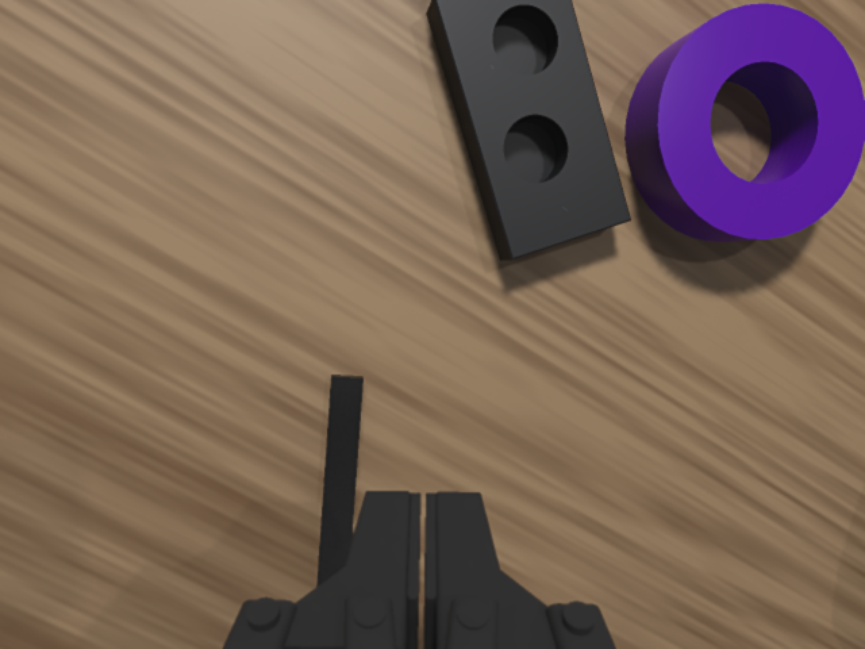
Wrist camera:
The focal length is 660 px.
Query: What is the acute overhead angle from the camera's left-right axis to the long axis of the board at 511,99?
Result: 72°.
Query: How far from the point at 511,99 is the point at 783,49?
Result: 7.4 centimetres.
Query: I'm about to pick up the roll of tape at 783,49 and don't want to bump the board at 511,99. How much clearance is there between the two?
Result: 0.9 centimetres.
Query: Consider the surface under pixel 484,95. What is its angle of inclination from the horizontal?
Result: 0°.
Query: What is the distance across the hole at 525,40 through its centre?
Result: 1.8 centimetres.
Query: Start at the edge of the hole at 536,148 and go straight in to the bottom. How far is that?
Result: 1.0 centimetres.
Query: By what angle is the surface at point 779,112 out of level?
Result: 90°.
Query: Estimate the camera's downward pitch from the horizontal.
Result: 79°.
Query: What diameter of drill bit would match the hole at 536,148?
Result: 1.8 centimetres.
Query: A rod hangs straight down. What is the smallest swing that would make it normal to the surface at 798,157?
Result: 89°.
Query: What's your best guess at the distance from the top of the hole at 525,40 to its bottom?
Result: 0.9 centimetres.
